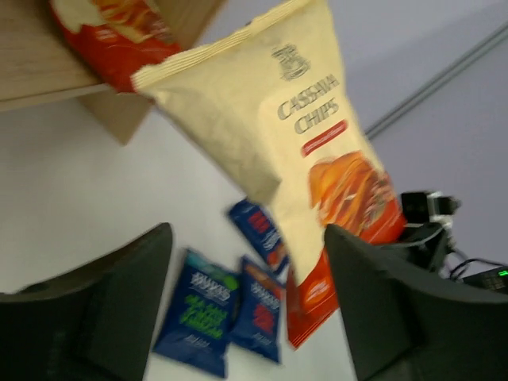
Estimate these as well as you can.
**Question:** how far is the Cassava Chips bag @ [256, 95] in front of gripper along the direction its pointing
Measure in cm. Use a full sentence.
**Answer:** Ignoring sideways offset, the Cassava Chips bag @ [256, 95] is ahead of the fingertips along the gripper's axis by 11.1 cm.

